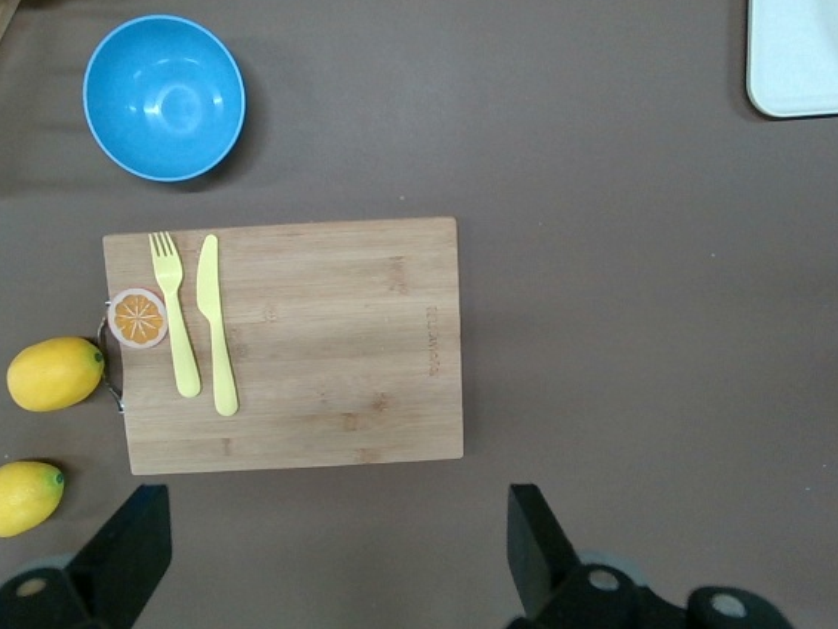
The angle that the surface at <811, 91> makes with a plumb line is 89°.
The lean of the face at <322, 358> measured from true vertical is 89°.
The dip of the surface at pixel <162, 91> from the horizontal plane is 17°.
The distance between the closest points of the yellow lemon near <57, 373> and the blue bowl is 16 centimetres.
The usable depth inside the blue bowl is 4 centimetres.
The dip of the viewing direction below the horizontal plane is 78°.
